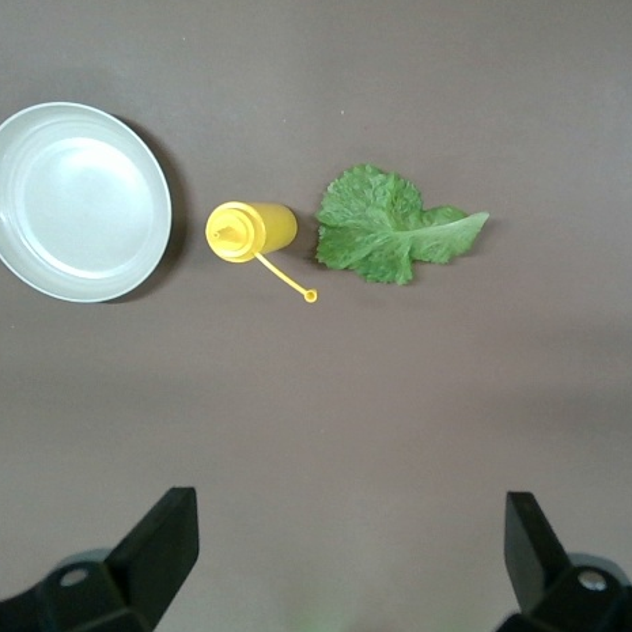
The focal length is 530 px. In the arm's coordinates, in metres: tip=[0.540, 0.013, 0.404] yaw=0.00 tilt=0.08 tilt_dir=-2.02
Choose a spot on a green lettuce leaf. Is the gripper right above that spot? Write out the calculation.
Green lettuce leaf: pixel (377, 229)
Where the gripper would land: (389, 298)
Gap right in the image ≈ -0.010 m
Gap up in the image ≈ 0.074 m
Image right, in the arm's axes = (cos(yaw), sin(yaw)) = (cos(0.00), sin(0.00)) = (1.000, 0.000)
Image up, in the arm's axes = (-sin(yaw), cos(yaw)) = (0.000, 1.000)
Move = gap right * image right + gap up * image up = -0.010 * (1.000, 0.000) + 0.074 * (0.000, 1.000) = (-0.010, 0.074) m
Target = tip + move = (0.540, 0.013) + (-0.010, 0.074) = (0.530, 0.087) m
Distance to move = sqrt((-0.010)^2 + 0.074^2) = 0.075 m
Lined up (within 0.02 m)? 0.075 >= 0.02, so no
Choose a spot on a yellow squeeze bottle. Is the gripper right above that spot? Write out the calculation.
Yellow squeeze bottle: pixel (243, 231)
Where the gripper would land: (389, 298)
Gap right in the image ≈ -0.106 m
Gap up in the image ≈ 0.076 m
Image right, in the arm's axes = (cos(yaw), sin(yaw)) = (cos(0.00), sin(0.00)) = (1.000, 0.000)
Image up, in the arm's axes = (-sin(yaw), cos(yaw)) = (0.000, 1.000)
Move = gap right * image right + gap up * image up = -0.106 * (1.000, 0.000) + 0.076 * (0.000, 1.000) = (-0.106, 0.076) m
Target = tip + move = (0.540, 0.013) + (-0.106, 0.076) = (0.434, 0.089) m
Distance to move = sqrt((-0.106)^2 + 0.076^2) = 0.130 m
Lined up (within 0.02 m)? 0.130 >= 0.02, so no
